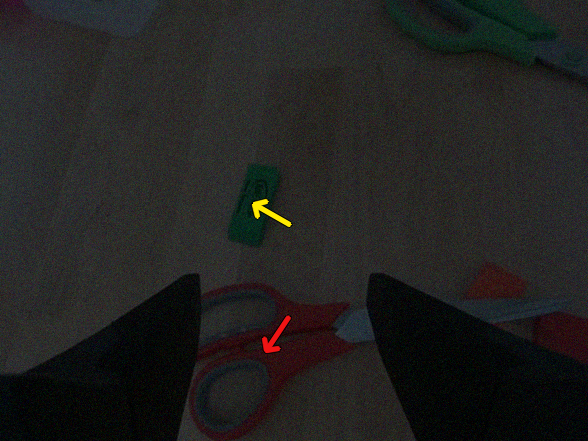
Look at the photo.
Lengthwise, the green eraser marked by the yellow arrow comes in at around 4.9 cm.
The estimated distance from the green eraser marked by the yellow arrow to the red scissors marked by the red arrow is 8.3 cm.
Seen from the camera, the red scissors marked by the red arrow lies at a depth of 20.0 cm.
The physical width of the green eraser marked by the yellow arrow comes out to 2.0 cm.
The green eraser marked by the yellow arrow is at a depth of 23.3 cm.
